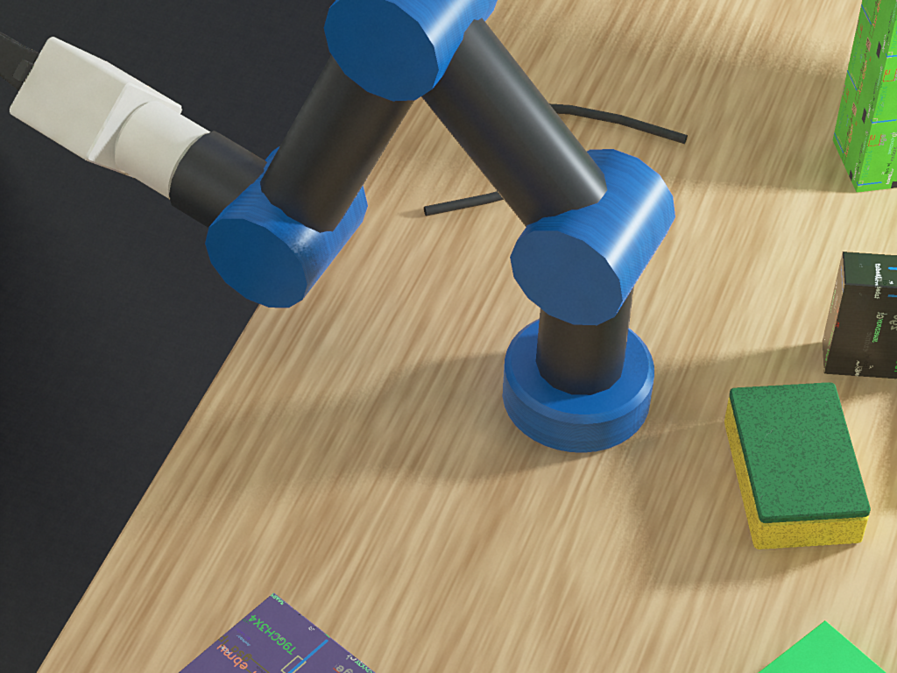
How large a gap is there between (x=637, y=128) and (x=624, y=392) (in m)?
0.28

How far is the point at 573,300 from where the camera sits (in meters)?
1.26

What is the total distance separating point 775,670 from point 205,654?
1.181 ft

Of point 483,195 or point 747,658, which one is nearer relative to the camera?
point 747,658

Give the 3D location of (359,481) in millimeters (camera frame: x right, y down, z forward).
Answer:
(-53, 87, 1333)

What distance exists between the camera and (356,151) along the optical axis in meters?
1.26

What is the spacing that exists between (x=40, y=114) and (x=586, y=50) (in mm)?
437

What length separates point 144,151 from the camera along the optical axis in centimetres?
135.2

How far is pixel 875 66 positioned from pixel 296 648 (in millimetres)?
636

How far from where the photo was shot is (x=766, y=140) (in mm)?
1547

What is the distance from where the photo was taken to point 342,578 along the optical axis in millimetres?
1284

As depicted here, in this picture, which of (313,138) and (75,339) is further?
(75,339)

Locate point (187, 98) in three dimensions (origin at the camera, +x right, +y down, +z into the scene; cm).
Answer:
(-31.2, -28.5, 265.5)

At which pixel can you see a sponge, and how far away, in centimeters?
(796, 465), 130.9 centimeters

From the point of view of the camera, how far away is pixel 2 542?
2.20 metres

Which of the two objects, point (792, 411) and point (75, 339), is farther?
point (75, 339)

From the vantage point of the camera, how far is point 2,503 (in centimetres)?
223.6

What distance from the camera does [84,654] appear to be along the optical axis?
1.24m
